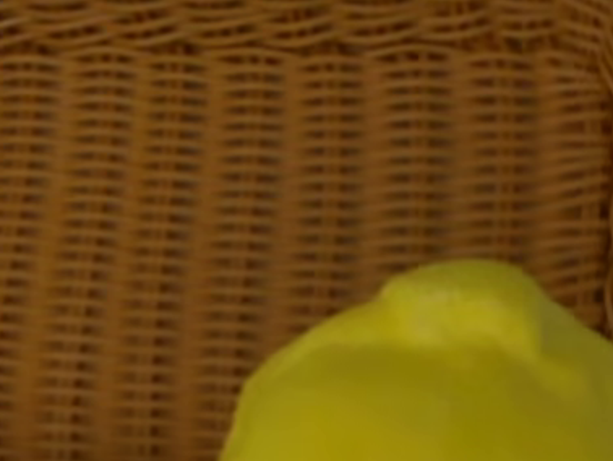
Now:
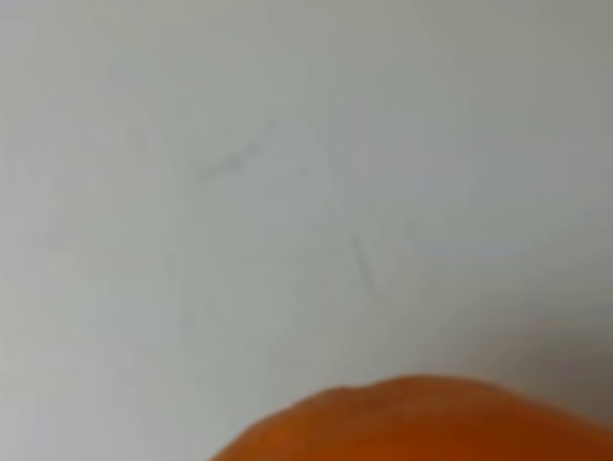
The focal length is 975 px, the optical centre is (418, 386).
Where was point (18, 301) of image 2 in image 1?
out of view
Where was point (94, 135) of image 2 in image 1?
out of view
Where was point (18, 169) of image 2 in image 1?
out of view
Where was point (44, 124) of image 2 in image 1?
out of view
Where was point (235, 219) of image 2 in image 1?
out of view
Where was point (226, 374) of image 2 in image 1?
out of view
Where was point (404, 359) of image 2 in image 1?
out of view
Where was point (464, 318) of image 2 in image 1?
out of view
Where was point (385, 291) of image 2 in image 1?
out of view
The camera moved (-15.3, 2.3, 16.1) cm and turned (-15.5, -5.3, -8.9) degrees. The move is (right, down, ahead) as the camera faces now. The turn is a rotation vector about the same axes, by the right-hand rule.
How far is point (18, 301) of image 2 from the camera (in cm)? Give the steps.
Match in image 1: out of view, so can't triangulate
Estimated depth ≈ 17.3 cm
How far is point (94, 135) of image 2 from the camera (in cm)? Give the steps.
Match in image 1: out of view, so can't triangulate
Estimated depth ≈ 16.7 cm
